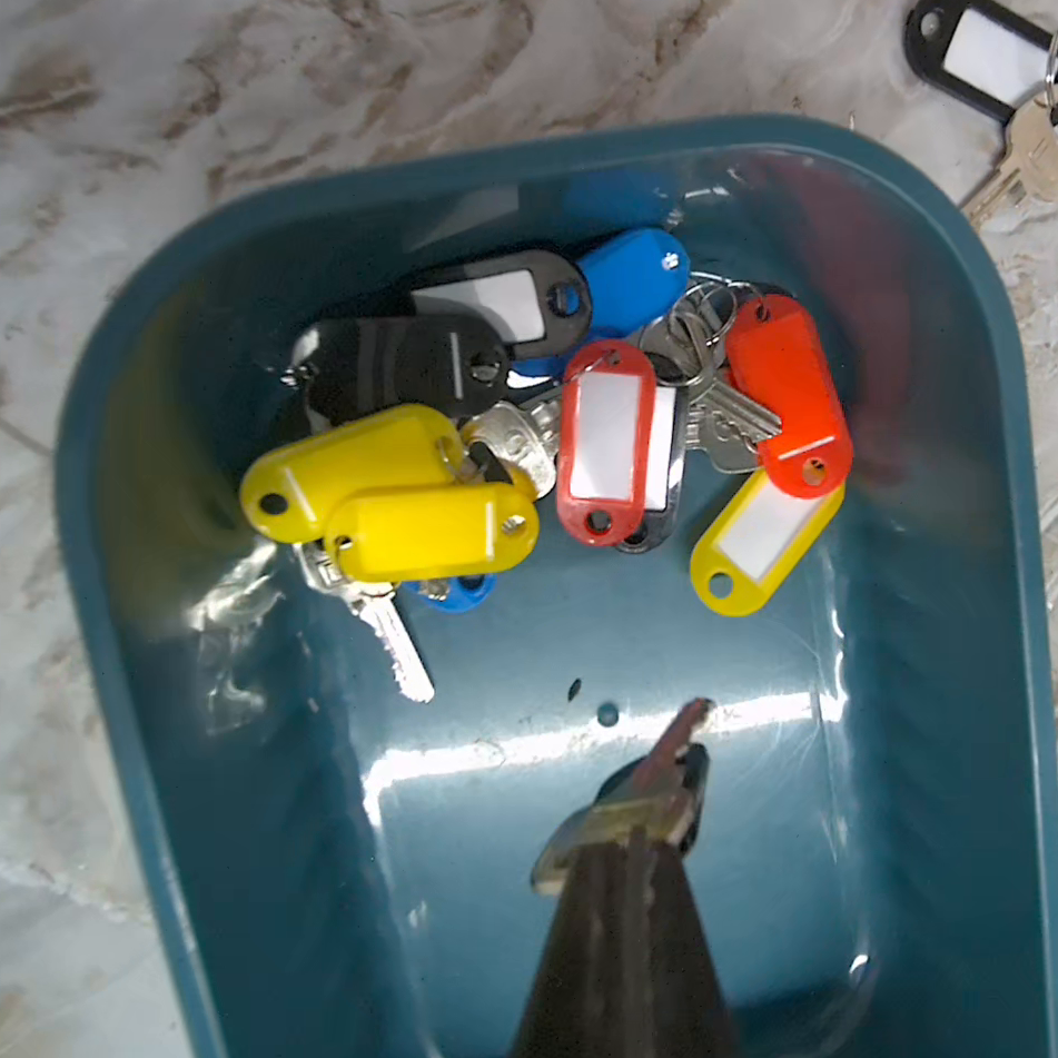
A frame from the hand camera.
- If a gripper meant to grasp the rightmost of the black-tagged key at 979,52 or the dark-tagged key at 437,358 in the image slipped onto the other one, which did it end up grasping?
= the dark-tagged key
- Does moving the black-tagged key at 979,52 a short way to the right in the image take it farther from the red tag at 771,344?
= yes
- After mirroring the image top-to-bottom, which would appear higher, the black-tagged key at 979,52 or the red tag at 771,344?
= the red tag
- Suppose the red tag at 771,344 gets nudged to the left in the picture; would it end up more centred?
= yes
